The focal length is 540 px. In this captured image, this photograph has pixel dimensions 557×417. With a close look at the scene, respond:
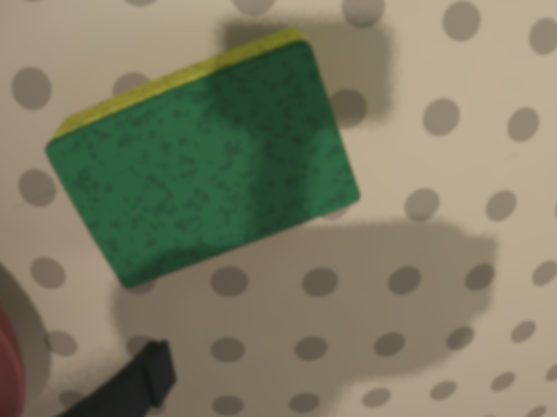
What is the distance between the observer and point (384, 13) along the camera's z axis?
213 mm

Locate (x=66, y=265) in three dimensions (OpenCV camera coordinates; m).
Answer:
(-0.104, 0.029, 0.253)

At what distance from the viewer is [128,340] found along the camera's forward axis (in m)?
0.28

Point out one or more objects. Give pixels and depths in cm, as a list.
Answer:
- sponge [206, 159]: 20.1 cm

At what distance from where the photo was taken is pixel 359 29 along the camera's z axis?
0.21m

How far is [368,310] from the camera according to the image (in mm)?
287

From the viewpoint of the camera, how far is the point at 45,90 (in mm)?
213

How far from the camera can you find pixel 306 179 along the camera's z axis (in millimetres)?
209

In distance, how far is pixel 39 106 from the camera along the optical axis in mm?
216

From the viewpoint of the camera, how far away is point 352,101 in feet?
0.76
